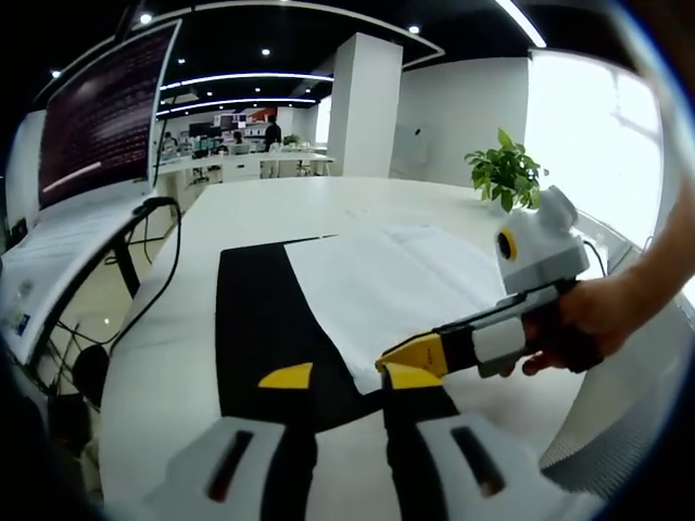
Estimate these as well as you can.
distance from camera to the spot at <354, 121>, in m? Somewhere near 2.467 m.
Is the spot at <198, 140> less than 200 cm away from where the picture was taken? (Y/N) N
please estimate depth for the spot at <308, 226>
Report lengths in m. Depth: 0.472 m.
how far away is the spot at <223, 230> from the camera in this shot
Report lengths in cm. Estimated at 42.7 cm.
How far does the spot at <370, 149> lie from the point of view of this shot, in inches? The depth is 108.5 in.
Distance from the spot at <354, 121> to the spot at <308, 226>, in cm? Best guess: 260.2 cm.
